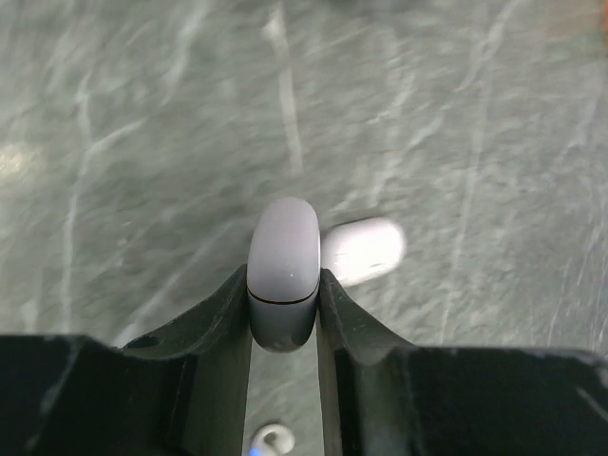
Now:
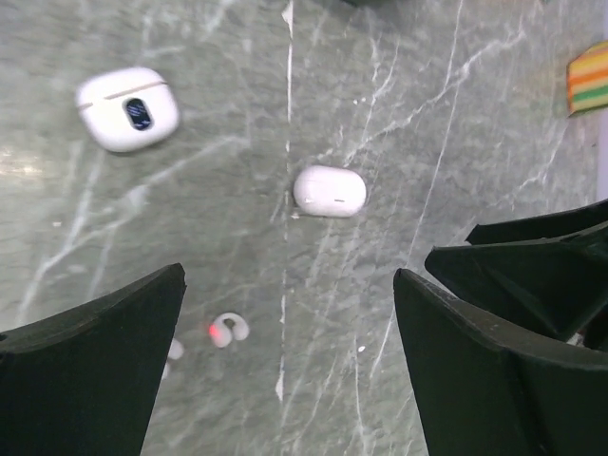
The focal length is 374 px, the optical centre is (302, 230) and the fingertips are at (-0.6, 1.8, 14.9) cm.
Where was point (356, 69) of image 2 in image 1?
[370, 76]
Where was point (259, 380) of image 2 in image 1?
out of view
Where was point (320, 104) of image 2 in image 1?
[333, 139]
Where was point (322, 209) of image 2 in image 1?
[358, 280]
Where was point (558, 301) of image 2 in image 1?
out of view
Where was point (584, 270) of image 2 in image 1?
out of view
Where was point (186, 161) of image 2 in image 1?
[181, 273]
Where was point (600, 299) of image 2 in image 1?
out of view
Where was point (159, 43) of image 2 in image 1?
[105, 127]
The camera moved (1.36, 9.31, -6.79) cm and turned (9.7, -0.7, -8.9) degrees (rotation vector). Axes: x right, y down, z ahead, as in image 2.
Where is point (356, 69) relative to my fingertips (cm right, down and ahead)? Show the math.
Same point in image 1: (370, 76)
Lens distortion: small
Corrected for the turn = (370, 76) rotated by (-9.7, 0.7, 8.9) degrees = (388, 157)
Parallax in y = 157 − 69 = 88 px
Pixels from centre = 157 − 230 = -73 px
Depth = (focal length × move down − pixels from centre × move ahead) / parallax = (374 × 9.31 − (-73) × (-6.79)) / 88 = (3481.94 − 495.67) / 88 = 2986.27 / 88 = 33.9 cm
Right of the camera = (x − centre x) × depth / focal length = (356 − 302) × 33.9 / 374 = 4.9 cm
Down from the camera = (y − centre y) × depth / focal length = (69 − 230) × 33.9 / 374 = -14.6 cm
Offset = (right, down, depth) − fingertips = (4.9, -14.6, 33.9) − (-0.6, 1.8, 14.9) = (5.5, -16.4, 19.0) cm
Is that point where the fingertips would close? no
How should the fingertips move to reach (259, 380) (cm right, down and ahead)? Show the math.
Same point in image 1: out of view, so can't triangulate
Depth ≈ 29.2 cm
Right of the camera = (x − centre x) × depth / focal length = (259 − 302) × 29.2 / 374 = -3.4 cm
Down from the camera = (y − centre y) × depth / focal length = (380 − 230) × 29.2 / 374 = 11.7 cm
Offset = (right, down, depth) − fingertips = (-3.4, 11.7, 29.2) − (-0.6, 1.8, 14.9) = (-2.8, 9.9, 14.3) cm
Is that point where the fingertips would close? no
